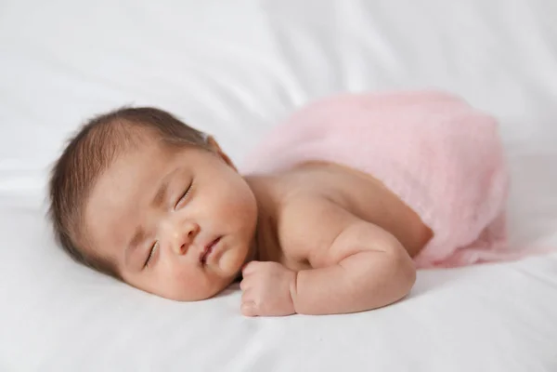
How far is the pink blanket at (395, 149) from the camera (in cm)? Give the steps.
Edge pixels: (288, 119), (526, 254)
Real span: about 20.1 cm
Apparent span = sqrt((526 - 288)^2 + (254 - 119)^2) = 274 px
Focal length: about 1410 px
Depth = focal length * real span / apparent span = 1410 * 20.1 / 274 = 103.4 cm
